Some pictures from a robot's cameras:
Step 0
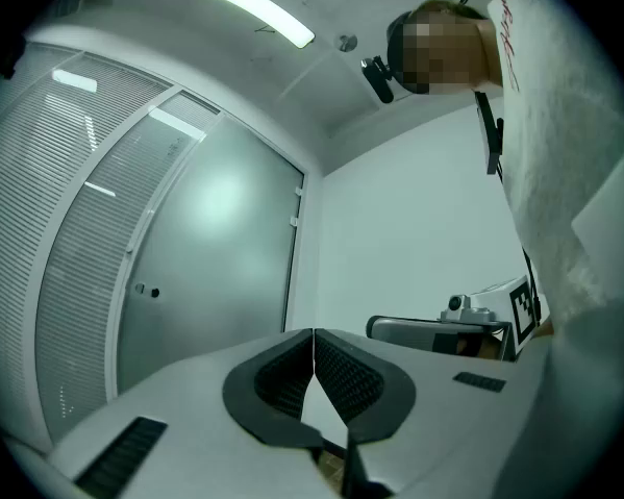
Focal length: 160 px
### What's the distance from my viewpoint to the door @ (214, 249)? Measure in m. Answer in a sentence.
I'd estimate 0.732 metres.

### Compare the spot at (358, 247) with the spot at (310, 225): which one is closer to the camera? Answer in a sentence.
The spot at (358, 247) sits closer.

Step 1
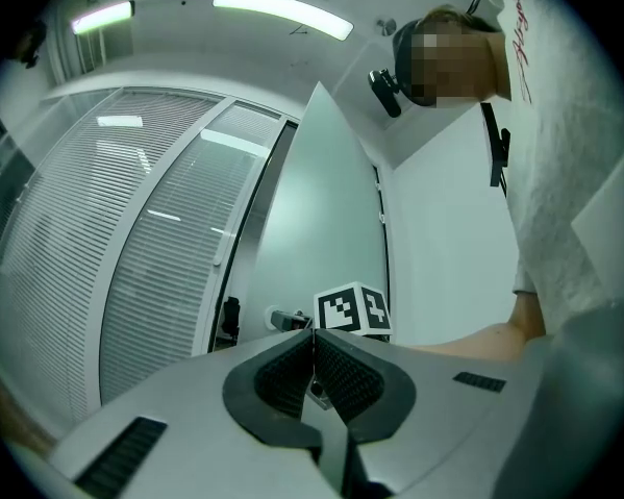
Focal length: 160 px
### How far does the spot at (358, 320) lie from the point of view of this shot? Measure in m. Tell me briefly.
Looks like 0.162 metres.

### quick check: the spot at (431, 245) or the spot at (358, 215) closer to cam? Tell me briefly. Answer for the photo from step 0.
Closer: the spot at (431, 245)

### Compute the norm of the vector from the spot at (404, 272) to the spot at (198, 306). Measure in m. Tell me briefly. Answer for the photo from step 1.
approx 1.106 metres

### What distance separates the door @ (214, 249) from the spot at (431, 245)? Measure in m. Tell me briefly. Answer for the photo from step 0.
Just about 1.157 metres.

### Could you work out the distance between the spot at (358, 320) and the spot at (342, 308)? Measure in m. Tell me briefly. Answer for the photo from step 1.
Around 0.025 metres, point to point.

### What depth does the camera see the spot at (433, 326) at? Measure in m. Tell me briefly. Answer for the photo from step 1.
Maybe 0.729 metres.

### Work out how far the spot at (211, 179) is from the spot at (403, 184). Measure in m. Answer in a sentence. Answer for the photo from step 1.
I'd say 1.441 metres.

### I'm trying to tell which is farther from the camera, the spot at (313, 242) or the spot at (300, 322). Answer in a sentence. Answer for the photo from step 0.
The spot at (313, 242) is deeper.

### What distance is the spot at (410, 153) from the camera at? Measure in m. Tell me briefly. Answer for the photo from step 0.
0.997 metres or so.

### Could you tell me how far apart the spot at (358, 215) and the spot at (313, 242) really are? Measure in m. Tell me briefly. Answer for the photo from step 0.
Approximately 0.410 metres.

